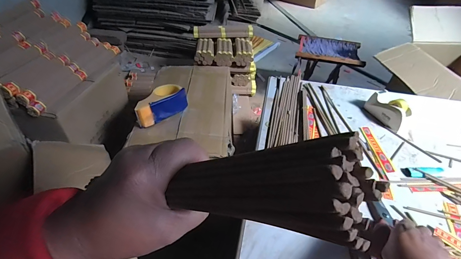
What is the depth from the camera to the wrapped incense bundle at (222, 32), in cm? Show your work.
Opposite edges: (193, 32), (252, 30)
Real size across the line of sight ≈ 32.0 cm
Apparent size = sqrt((252 - 193)^2 + (32 - 30)^2) = 59 px
Focal length ≈ 260 px
Depth = focal length * real size / apparent size = 260 * 32.0 / 59 = 141.0 cm
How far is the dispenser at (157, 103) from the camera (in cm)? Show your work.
Opposite edges: (135, 115), (186, 91)
Real size across the line of sight ≈ 15.3 cm
Apparent size = sqrt((186 - 135)^2 + (115 - 91)^2) = 56 px
Depth = focal length * real size / apparent size = 260 * 15.3 / 56 = 71.0 cm
